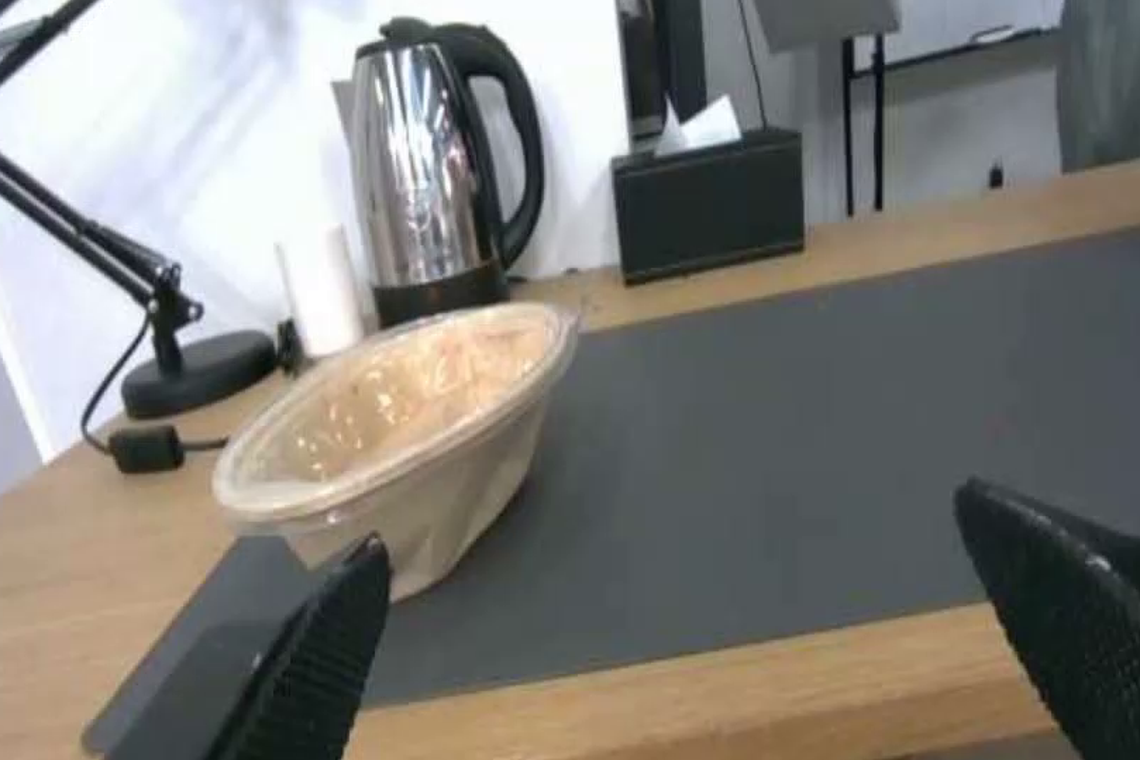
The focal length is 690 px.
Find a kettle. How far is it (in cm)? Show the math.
Pixel: (440, 246)
Endpoints: (352, 177), (541, 155)
Span in the image = √((541 − 352)² + (177 − 155)²) = 190 px
True span ≈ 20.1 cm
Depth = focal length × true span ÷ span in the image = 690 × 20.1 ÷ 190 = 73.0 cm
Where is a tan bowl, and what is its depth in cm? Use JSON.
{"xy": [388, 405], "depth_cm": 40.1}
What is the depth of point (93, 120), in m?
0.813
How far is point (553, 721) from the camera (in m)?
0.241
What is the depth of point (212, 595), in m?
0.363
